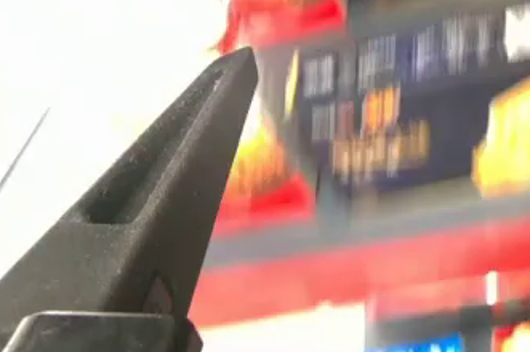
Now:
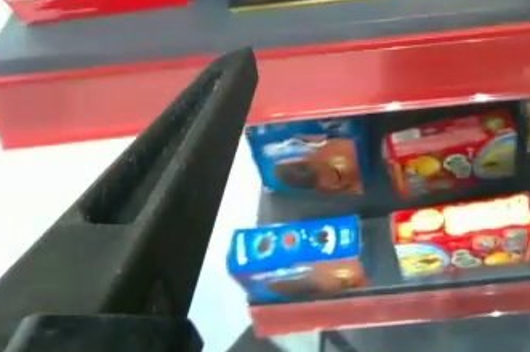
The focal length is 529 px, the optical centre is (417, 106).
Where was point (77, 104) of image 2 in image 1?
[231, 296]
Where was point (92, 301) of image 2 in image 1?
on the gripper
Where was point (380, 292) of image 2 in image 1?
out of view
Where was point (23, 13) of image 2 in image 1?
hidden
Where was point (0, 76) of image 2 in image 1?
hidden
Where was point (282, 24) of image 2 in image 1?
[392, 219]
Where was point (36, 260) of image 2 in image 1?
on the gripper
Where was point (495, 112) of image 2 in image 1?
out of view
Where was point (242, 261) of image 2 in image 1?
out of view
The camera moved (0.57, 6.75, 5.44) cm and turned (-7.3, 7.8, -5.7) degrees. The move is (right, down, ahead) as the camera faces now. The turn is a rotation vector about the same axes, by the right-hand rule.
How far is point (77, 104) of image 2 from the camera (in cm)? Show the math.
Match in image 1: (231, 296)
Lens distortion: small
With the camera's turn undone = (231, 296) rotated by (7.3, -7.8, 5.7) degrees = (138, 209)
Disparity in y = 209 − 104 = 105 px
Pixels from centre = 209 − 106 = 103 px
Depth = (focal length × move down − pixels from centre × move ahead) ÷ disparity = (529 × 6.75 − 103 × 5.44) ÷ 105 = (3570.75 − 560.32) ÷ 105 = 3010.43 ÷ 105 = 28.7 cm
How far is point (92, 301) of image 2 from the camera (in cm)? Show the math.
Match in image 1: it moves with the camera, so can't triangulate
Estimated depth ≈ 6.7 cm
